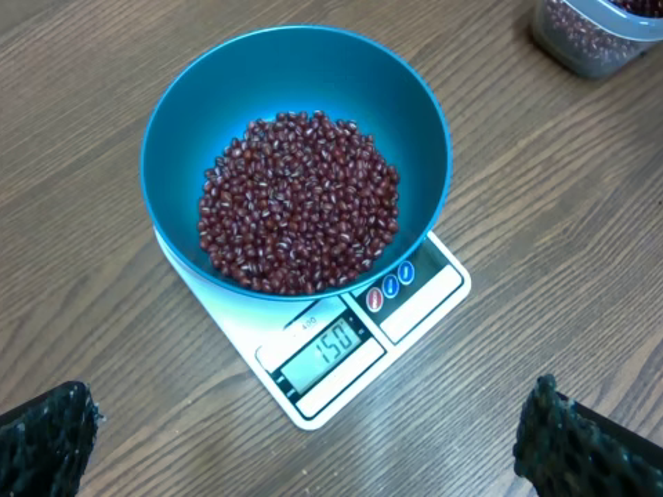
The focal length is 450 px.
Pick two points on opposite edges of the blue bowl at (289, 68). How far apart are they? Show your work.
Real span ~ 16.7 cm
Edges: (141, 163), (450, 163)
Span in pixels = 450 - 141 = 309 px
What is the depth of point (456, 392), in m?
0.296
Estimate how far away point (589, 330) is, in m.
0.307
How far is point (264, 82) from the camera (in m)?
0.293
